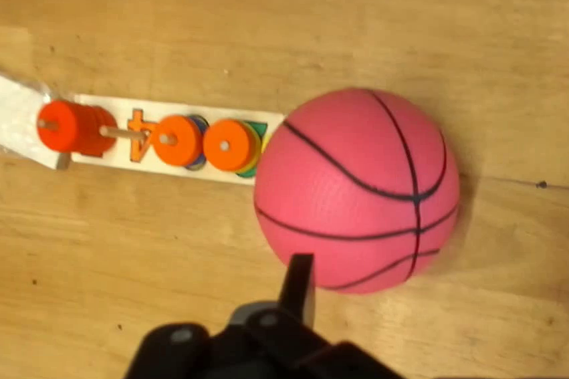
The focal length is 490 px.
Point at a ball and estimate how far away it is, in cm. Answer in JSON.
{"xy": [356, 188], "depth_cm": 25.2}
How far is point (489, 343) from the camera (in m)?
0.341
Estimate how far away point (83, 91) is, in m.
0.405
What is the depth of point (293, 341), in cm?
10.7
